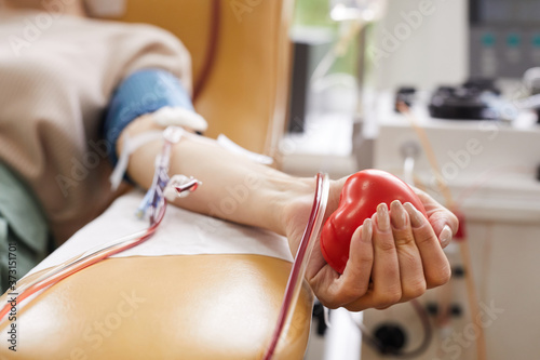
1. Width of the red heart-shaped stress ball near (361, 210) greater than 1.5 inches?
yes
